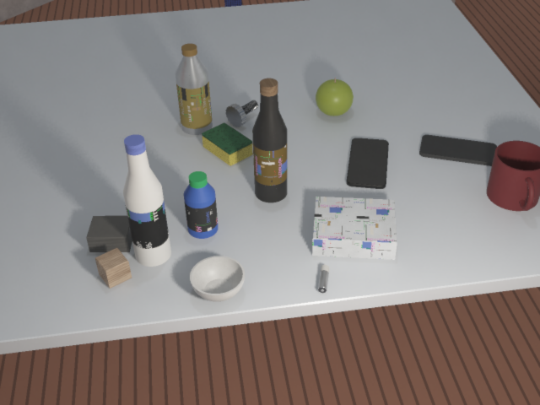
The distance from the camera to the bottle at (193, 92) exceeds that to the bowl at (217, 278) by 0.26 meters.
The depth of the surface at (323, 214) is 1.21 meters.
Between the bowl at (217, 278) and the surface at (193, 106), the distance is 0.42 meters.
